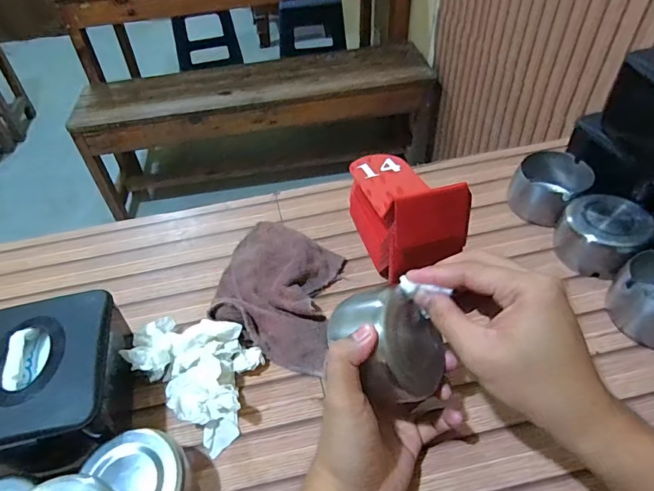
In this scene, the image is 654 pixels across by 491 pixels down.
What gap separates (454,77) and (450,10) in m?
0.195

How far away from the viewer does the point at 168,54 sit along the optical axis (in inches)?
93.98

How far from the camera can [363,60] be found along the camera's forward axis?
5.009ft

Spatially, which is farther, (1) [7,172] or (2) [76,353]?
(1) [7,172]

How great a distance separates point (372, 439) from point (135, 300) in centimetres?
31.6

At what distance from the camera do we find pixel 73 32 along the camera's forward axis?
1446mm

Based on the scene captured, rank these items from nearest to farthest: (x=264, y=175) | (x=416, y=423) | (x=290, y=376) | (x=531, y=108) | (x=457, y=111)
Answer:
(x=416, y=423) < (x=290, y=376) < (x=531, y=108) < (x=457, y=111) < (x=264, y=175)

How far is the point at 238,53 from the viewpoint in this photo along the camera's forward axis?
2.457 m

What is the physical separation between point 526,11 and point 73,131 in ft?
4.279

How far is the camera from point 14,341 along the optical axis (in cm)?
33.1

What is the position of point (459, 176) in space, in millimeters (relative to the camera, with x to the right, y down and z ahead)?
(183, -96, 629)

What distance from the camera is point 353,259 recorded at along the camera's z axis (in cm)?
50.9

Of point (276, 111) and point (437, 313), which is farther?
point (276, 111)

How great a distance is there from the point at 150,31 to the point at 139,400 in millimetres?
2380

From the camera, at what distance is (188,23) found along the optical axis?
2351 mm

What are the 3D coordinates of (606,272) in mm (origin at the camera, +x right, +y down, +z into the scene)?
(280, 28, 466)

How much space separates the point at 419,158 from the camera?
1676 mm

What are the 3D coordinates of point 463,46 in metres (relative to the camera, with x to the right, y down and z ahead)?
(0.388, -0.571, 1.299)

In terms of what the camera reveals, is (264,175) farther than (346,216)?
Yes

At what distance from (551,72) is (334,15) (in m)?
1.402

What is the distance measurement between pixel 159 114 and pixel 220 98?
20.1cm

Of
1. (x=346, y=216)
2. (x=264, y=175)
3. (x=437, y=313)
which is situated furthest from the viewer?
(x=264, y=175)

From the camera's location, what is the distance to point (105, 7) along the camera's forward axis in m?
1.363
